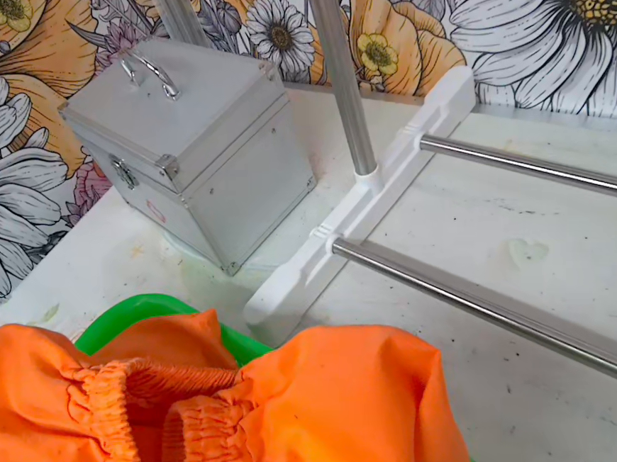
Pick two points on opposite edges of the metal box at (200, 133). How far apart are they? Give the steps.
Actual size ≈ 25.1 cm
Edge pixels: (119, 60), (288, 212)
Size in pixels = √((288 - 119)² + (212 - 60)²) = 227 px
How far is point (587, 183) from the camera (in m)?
0.46
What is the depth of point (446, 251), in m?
0.48
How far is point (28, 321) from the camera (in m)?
0.63
